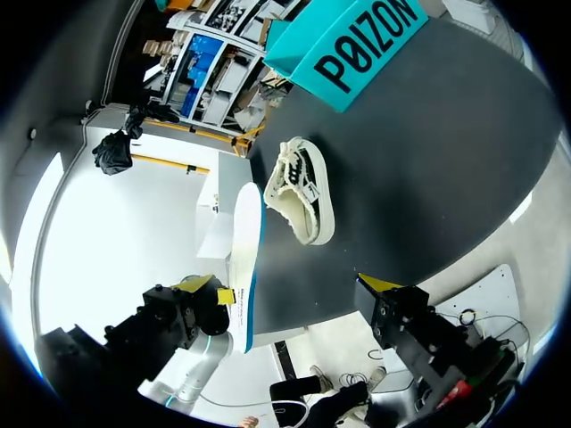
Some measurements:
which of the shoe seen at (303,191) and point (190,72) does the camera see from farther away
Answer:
Point (190,72).
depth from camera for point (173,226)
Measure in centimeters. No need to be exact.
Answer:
159 cm.
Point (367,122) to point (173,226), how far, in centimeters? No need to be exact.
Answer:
182 cm.
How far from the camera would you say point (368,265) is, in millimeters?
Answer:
288 mm.
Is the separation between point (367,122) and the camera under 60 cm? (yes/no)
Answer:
Yes.
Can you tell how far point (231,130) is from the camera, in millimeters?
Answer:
2353 mm.
